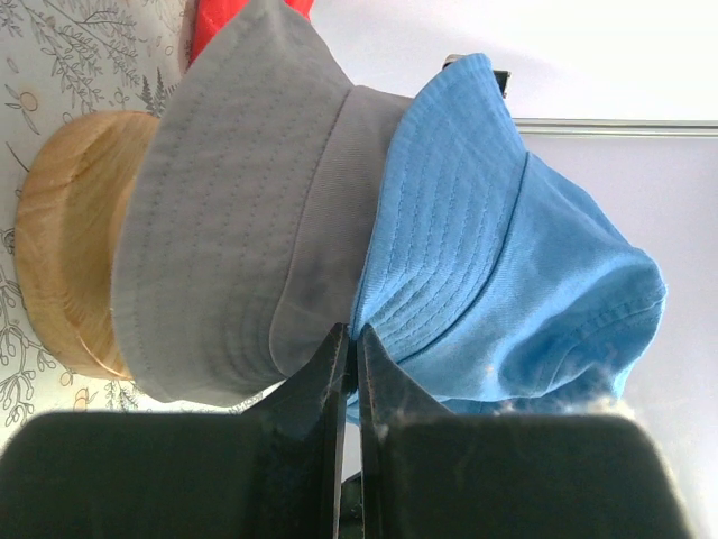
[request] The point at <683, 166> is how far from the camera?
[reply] About 39.6 in.
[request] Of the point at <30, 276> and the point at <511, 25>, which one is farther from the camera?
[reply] The point at <511, 25>.
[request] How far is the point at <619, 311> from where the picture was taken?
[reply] About 7.5 in.
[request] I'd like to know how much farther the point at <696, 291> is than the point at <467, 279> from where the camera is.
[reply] About 32.1 in.
